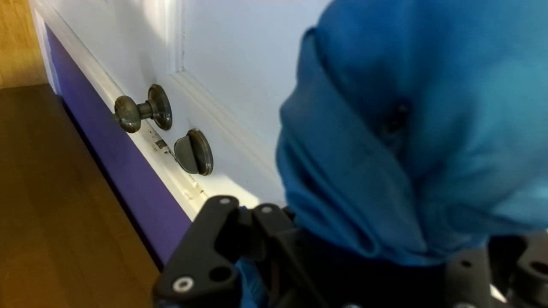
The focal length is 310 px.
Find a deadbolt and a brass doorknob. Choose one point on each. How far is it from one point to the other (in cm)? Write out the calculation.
Deadbolt: at (193, 150), depth ≈ 40.5 cm
Brass doorknob: at (132, 112), depth ≈ 43.3 cm
Gap in the image plane ≈ 10.5 cm
Depth gap = 43.3 - 40.5 = 2.8 cm
Straight-line distance = √(gap in the image plane² + depth gap²) = √(10.5² + 2.8²) = 10.9 cm
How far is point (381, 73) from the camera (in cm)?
8.7
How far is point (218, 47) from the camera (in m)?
0.343
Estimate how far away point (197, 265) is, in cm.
9.3
